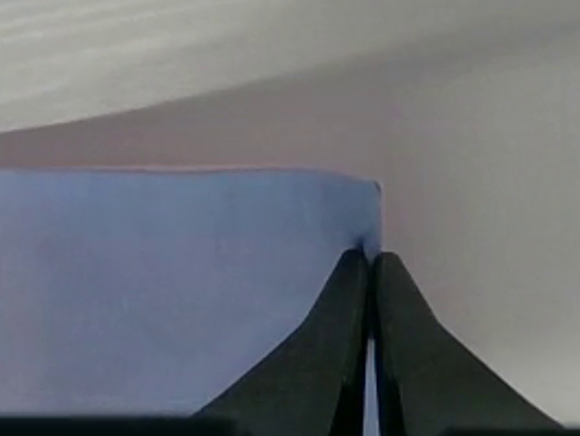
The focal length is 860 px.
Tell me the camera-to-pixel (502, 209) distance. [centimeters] 20.2cm
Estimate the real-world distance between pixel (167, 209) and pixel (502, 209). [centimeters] 7.9cm
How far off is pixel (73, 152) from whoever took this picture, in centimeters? 20.5cm
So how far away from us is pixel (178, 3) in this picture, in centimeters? 19.4cm
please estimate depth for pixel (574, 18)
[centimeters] 18.9cm
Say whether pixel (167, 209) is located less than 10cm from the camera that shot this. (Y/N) N
